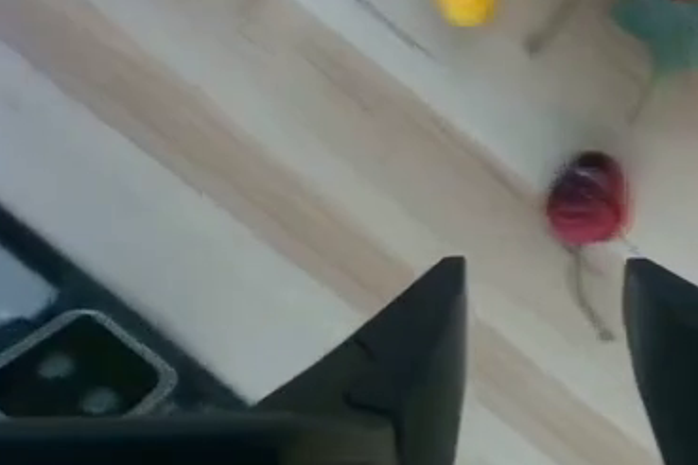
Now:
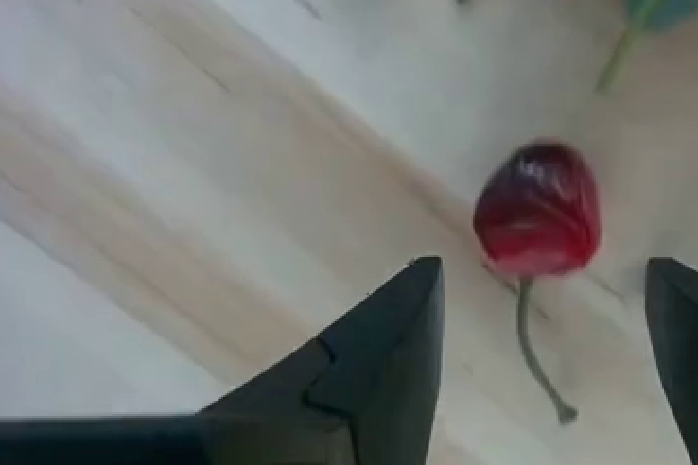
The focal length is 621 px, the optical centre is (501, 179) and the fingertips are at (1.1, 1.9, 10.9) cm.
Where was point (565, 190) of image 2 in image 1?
[605, 187]
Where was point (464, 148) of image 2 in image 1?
[536, 150]
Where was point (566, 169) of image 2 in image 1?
[607, 170]
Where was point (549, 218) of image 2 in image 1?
[593, 206]
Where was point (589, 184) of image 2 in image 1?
[624, 180]
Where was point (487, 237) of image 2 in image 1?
[551, 215]
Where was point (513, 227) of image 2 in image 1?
[568, 212]
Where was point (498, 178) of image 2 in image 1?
[558, 178]
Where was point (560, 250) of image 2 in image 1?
[601, 227]
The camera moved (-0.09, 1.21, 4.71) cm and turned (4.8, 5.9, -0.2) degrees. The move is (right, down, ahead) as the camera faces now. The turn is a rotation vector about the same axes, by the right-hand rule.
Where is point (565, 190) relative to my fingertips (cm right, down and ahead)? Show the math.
In image 1: (605, 187)
Lens distortion: small
Without the rotation = (605, 187) rotated by (-4.8, -5.9, 0.2) degrees = (540, 239)
Parallax in y = 239 - 190 = 49 px
Pixels from centre = 239 - 179 = 60 px
Depth = (focal length * move down - pixels from centre * move ahead) / parallax = (621 * 1.21 - 60 * 4.71) / 49 = (751.41 - 282.6) / 49 = 468.81 / 49 = 9.6 cm
Right of the camera = (x - centre x) * depth / focal length = (565 - 501) * 9.6 / 621 = 1.0 cm
Down from the camera = (y - centre y) * depth / focal length = (190 - 179) * 9.6 / 621 = 0.2 cm
Offset = (right, down, depth) - fingertips = (1.0, 0.2, 9.6) - (1.1, 1.9, 10.9) = (-0.1, -1.7, -1.3) cm
Is that point where the fingertips would close? no
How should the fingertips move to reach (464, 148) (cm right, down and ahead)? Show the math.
In image 1: (536, 150)
Lens distortion: small
Without the rotation = (536, 150) rotated by (-4.8, -5.9, 0.2) degrees = (472, 202)
Parallax in y = 202 - 148 = 54 px
Pixels from centre = 202 - 179 = 23 px
Depth = (focal length * move down - pixels from centre * move ahead) / parallax = (621 * 1.21 - 23 * 4.71) / 54 = (751.41 - 108.33) / 54 = 643.08 / 54 = 11.9 cm
Right of the camera = (x - centre x) * depth / focal length = (464 - 501) * 11.9 / 621 = -0.7 cm
Down from the camera = (y - centre y) * depth / focal length = (148 - 179) * 11.9 / 621 = -0.6 cm
Offset = (right, down, depth) - fingertips = (-0.7, -0.6, 11.9) - (1.1, 1.9, 10.9) = (-1.8, -2.5, 1.0) cm
Is that point where the fingertips would close? no
